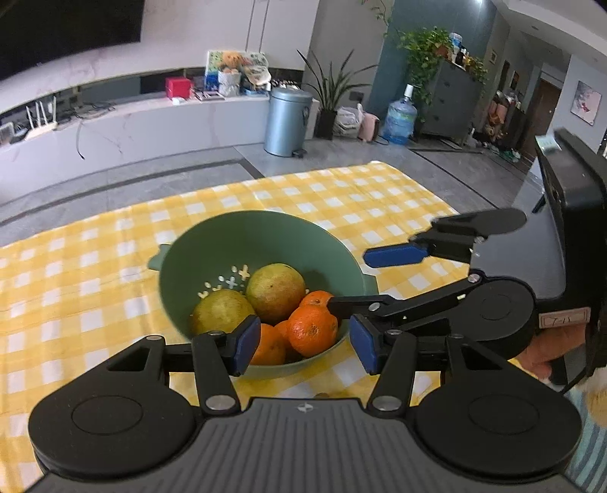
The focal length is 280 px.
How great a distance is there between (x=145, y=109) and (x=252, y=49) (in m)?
0.817

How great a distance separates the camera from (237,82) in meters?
1.502

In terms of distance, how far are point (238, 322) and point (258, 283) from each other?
0.056m

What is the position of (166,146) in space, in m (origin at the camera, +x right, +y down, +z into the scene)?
(-0.783, -0.606, 1.387)

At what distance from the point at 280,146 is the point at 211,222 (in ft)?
4.700

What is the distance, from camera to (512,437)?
0.121 feet

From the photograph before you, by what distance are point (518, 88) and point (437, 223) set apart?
625.6 centimetres

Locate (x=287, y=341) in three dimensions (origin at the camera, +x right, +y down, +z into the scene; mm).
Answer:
(-15, 76, 237)

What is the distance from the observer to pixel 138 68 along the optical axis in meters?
1.164

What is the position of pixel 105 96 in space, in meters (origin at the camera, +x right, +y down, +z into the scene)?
(-1.180, -0.926, 1.171)

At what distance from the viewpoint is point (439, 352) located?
0.091 metres

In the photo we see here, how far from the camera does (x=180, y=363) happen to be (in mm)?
89

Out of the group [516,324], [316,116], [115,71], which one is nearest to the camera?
[516,324]

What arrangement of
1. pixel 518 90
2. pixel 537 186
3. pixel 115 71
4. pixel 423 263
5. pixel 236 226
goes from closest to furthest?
pixel 236 226
pixel 423 263
pixel 115 71
pixel 537 186
pixel 518 90

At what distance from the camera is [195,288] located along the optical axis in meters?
0.296

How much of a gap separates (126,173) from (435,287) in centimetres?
148.9

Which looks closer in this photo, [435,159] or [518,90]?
[435,159]

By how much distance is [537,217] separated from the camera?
0.482 feet

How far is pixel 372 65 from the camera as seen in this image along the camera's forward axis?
1.975m

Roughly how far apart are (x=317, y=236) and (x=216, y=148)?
1.509 meters

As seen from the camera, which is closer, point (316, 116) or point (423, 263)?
point (423, 263)

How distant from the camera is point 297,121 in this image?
4.939 feet

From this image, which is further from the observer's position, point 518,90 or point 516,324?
point 518,90
